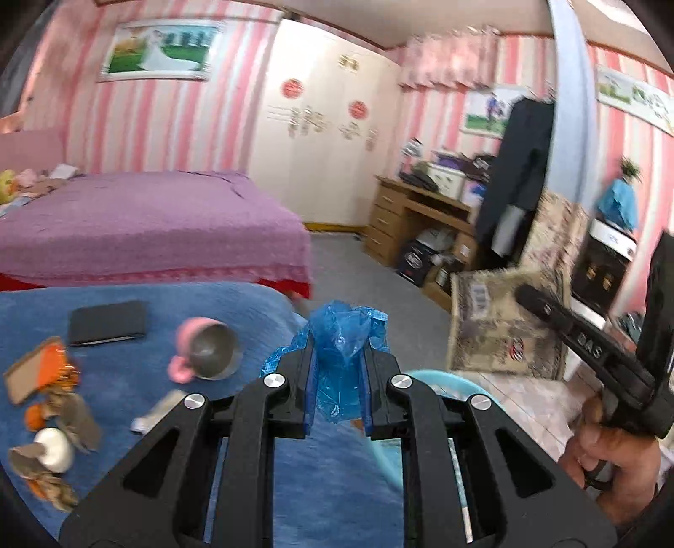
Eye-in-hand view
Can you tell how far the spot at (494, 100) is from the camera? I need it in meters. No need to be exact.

1.64m

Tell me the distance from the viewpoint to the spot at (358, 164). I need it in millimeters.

2654mm

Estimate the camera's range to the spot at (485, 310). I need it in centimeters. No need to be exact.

21cm

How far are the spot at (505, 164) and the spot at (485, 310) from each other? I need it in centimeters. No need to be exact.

139cm

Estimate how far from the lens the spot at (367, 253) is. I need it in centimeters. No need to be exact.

244cm

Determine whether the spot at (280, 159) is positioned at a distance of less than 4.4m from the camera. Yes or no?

yes

